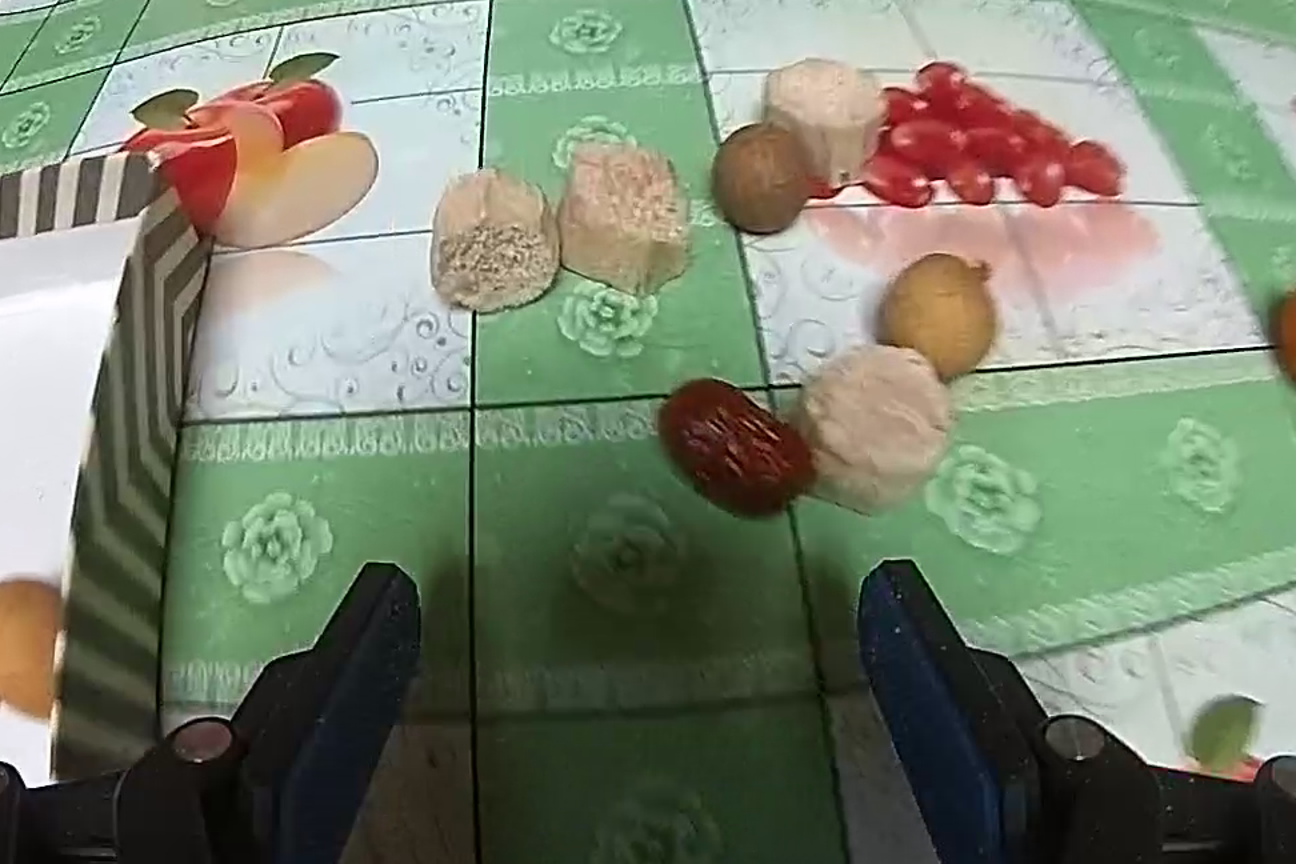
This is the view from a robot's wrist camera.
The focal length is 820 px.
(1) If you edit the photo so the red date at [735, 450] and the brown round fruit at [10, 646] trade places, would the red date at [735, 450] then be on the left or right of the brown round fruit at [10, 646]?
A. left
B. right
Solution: A
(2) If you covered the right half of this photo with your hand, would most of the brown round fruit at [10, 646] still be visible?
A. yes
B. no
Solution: A
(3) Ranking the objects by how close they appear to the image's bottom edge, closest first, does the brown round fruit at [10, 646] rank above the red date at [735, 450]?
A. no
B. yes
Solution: B
